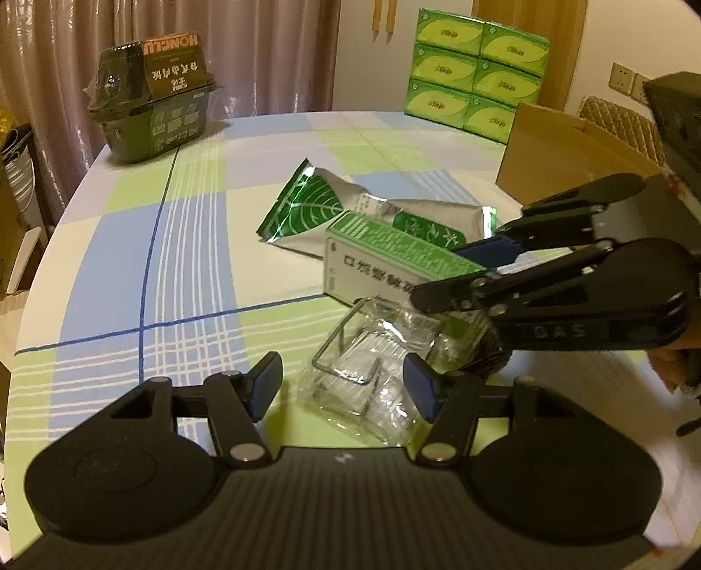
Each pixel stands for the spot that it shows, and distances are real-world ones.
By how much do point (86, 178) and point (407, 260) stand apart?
1.491 ft

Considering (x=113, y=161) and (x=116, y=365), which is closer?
(x=116, y=365)

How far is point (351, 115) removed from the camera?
58.5cm

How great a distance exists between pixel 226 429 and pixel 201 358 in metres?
0.135

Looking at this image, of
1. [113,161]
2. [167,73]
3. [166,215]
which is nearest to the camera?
[166,215]

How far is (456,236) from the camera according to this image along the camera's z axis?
0.243 metres

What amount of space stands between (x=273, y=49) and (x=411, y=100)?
886mm

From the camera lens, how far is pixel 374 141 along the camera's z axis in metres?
0.478

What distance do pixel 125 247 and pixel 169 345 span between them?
0.128m

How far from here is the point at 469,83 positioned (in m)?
0.532

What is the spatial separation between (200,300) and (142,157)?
0.301m

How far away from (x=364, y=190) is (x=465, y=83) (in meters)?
0.489

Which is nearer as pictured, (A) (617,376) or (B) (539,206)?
(B) (539,206)

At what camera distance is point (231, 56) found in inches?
42.05

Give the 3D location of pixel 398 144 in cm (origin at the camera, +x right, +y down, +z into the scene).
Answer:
(8.6, -21.5, 48.3)

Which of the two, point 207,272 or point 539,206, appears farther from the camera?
point 207,272

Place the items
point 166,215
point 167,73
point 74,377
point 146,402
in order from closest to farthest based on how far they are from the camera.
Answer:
1. point 146,402
2. point 74,377
3. point 166,215
4. point 167,73

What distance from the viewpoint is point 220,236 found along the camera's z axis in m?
0.274

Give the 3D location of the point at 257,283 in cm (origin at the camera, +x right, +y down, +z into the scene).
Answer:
(-6.4, 0.3, 23.8)

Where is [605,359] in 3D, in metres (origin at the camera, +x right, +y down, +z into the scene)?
(0.223, 0.068, 0.206)

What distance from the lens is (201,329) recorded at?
203 millimetres

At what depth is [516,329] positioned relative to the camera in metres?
0.108

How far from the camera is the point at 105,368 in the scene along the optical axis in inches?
6.58
